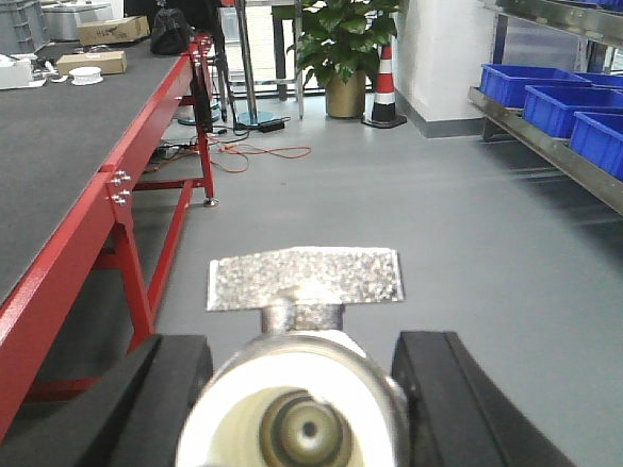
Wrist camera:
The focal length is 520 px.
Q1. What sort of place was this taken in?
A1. It's an indoor workspace with a smooth grey floor, like a lab or warehouse area.

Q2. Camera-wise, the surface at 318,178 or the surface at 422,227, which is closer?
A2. The surface at 422,227

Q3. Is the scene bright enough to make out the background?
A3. Yes, it's well lit and the background is easy to make out.

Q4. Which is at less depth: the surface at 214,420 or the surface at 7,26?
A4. The surface at 214,420

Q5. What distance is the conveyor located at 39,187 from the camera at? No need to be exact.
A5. 1.0 metres

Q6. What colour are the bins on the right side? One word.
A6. Blue

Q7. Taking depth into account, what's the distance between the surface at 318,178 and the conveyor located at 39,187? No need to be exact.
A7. 1.9 metres

